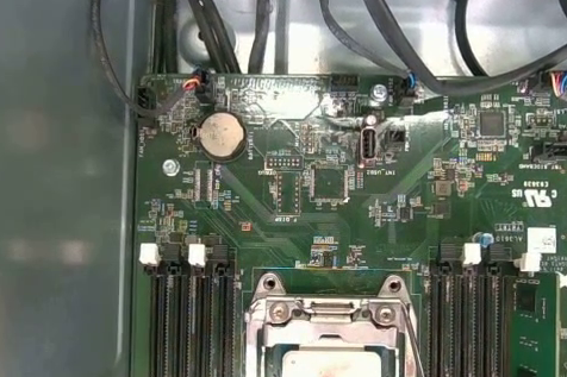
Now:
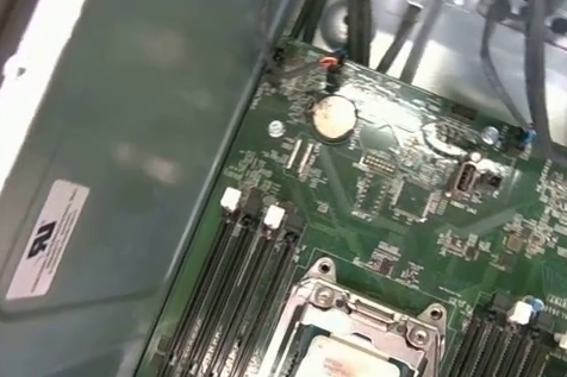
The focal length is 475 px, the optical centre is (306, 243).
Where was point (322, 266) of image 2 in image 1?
[267, 283]
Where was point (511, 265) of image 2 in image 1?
[448, 210]
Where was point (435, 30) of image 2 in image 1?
[291, 12]
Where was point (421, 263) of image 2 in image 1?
[361, 242]
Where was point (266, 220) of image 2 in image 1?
[191, 261]
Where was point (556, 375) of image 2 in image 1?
[528, 300]
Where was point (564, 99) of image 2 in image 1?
[442, 30]
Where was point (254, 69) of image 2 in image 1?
[125, 119]
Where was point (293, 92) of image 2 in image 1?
[174, 125]
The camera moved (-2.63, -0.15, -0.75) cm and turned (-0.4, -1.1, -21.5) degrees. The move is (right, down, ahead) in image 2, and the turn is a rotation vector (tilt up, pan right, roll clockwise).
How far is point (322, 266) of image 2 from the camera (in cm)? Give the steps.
Same point in image 1: (267, 283)
Lens distortion: small
Corrected for the turn = (267, 283) rotated by (0.4, 1.1, 21.5) degrees = (265, 264)
Shift in x = 265 − 322 = -57 px
Pixels from centre = 265 − 306 = -41 px
Depth = (focal length × move right − pixels from centre × move ahead) / shift = (475 × (-2.63) − (-41) × (-0.75)) / (-57) = (-1249.25 − 30.75) / (-57) = -1280 / (-57) = 22.5 cm
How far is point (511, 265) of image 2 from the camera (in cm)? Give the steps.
Same point in image 1: (448, 210)
Lens distortion: small
Corrected for the turn = (448, 210) rotated by (0.4, 1.1, 21.5) degrees = (461, 263)
Shift in x = 461 − 511 = -50 px
Pixels from centre = 461 − 306 = 155 px
Depth = (focal length × move right − pixels from centre × move ahead) / shift = (475 × (-2.63) − 155 × (-0.75)) / (-50) = (-1249.25 − (-116.25)) / (-50) = -1133 / (-50) = 22.7 cm
